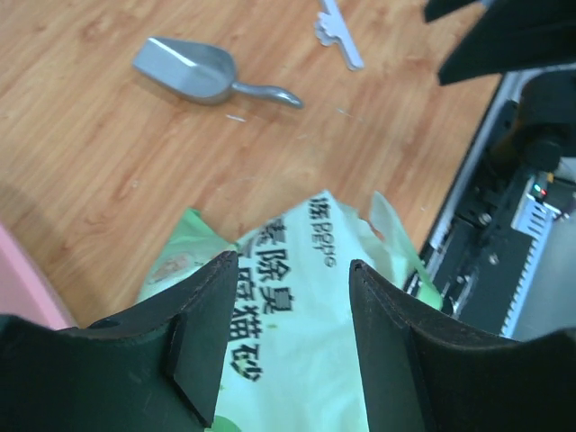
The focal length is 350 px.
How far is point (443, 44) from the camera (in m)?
0.527
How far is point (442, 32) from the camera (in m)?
0.534
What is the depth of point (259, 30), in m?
0.519
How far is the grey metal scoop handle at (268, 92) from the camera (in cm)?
46.3
